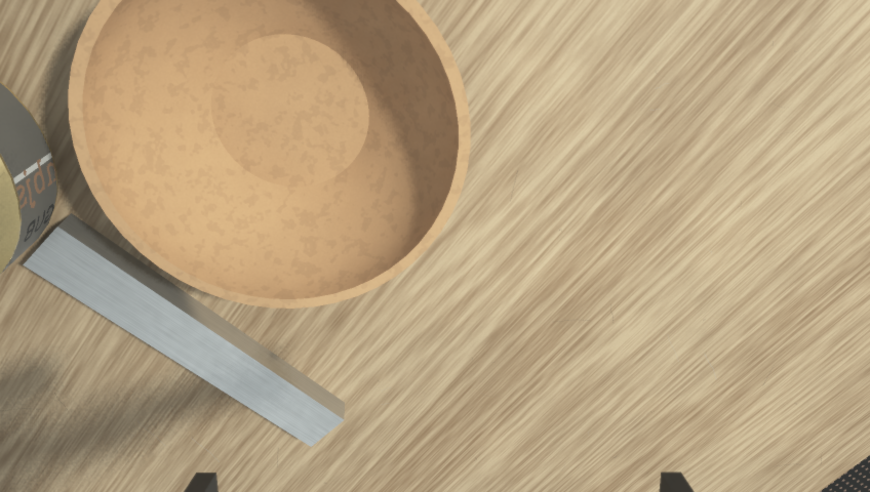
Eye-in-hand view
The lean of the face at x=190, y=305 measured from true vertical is 0 degrees.
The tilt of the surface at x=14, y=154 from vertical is 0 degrees.
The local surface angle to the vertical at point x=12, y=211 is 44 degrees.
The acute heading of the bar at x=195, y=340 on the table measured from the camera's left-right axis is 47 degrees.
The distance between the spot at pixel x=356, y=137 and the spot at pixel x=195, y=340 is 10.6 centimeters.
